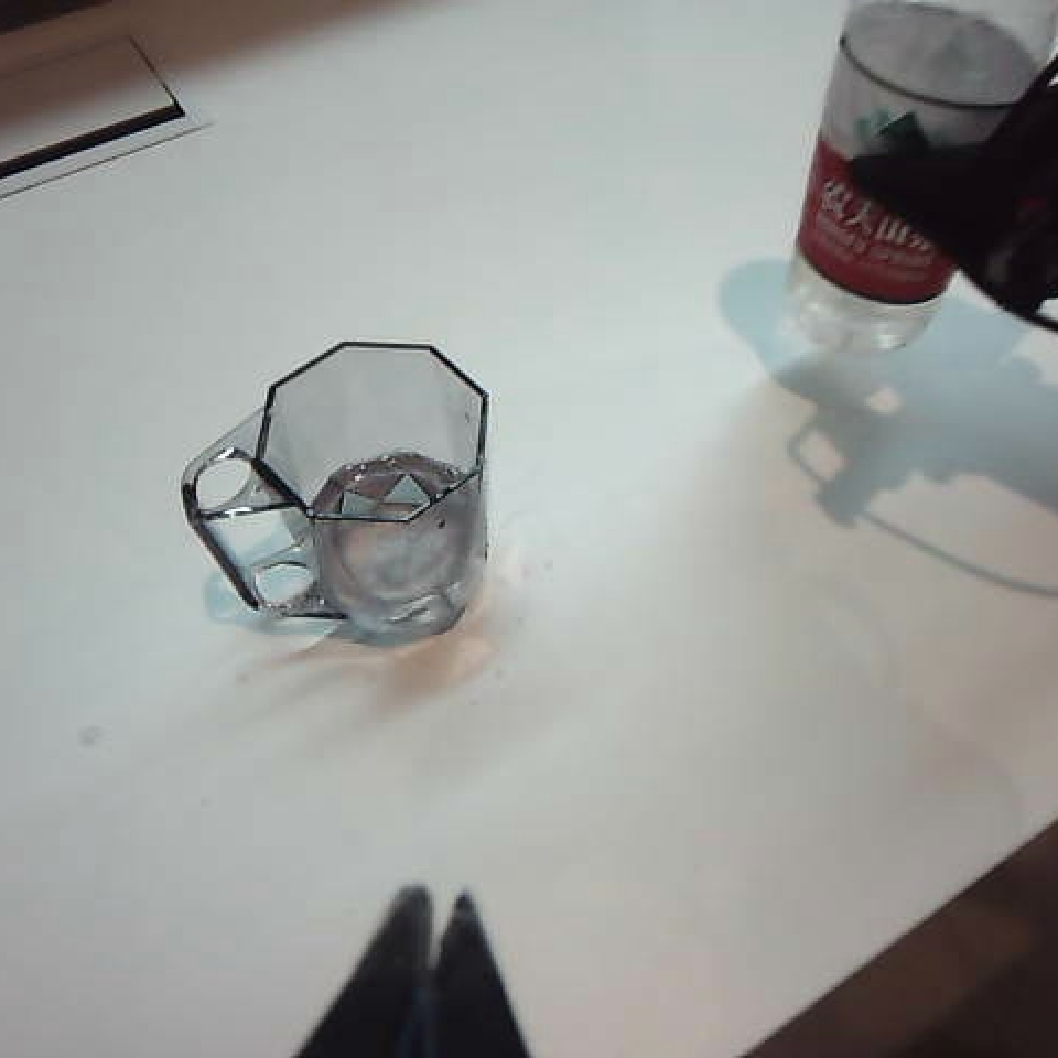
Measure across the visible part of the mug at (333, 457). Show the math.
Physical size ≈ 10.7 cm
Edge pixels: (333, 349), (333, 618)
Size in the image = 618 - 349 = 269 px
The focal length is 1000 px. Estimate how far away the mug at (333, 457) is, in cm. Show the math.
Depth = focal length * physical size / size in the image = 1000 * 10.7 / 269 = 39.8 cm
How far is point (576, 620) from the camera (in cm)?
41.8
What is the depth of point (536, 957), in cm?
34.8
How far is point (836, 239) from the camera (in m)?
0.409
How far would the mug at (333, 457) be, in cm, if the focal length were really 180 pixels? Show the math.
Depth = focal length * physical size / size in the image = 180 * 10.7 / 269 = 7.2 cm
